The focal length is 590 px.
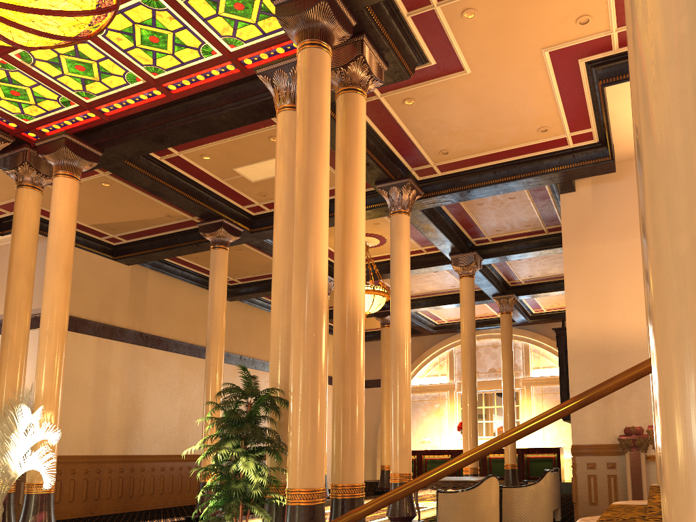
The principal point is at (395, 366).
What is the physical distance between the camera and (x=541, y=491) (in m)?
9.59

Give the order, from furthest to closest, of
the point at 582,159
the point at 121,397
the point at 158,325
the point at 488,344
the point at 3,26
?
1. the point at 488,344
2. the point at 158,325
3. the point at 121,397
4. the point at 582,159
5. the point at 3,26

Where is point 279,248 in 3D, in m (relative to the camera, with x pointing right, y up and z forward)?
(-1.36, 1.36, 6.84)

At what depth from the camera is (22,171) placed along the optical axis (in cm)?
894

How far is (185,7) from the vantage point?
21.6 ft

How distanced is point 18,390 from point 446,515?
6.52 meters

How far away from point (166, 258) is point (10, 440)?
23.3 feet

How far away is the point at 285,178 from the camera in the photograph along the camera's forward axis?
6.96m

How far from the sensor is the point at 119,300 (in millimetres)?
14097

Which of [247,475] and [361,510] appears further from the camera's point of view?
[247,475]

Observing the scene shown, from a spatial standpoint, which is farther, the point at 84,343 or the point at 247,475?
the point at 84,343

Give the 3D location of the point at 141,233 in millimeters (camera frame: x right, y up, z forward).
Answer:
(-5691, 2960, 13169)

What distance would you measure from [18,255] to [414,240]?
804 centimetres

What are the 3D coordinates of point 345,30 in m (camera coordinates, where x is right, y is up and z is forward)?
(-0.57, 3.55, 6.24)

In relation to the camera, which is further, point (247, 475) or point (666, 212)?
point (247, 475)

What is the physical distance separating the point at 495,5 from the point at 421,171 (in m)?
3.97

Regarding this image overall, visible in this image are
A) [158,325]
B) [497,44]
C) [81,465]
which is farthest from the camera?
[158,325]

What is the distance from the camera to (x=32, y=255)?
8959 millimetres

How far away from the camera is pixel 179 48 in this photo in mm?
7245

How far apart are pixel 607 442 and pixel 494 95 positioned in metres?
5.79

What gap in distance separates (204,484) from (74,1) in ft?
25.6

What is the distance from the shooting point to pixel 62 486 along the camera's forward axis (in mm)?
12439

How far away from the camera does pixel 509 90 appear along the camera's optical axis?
26.9 feet
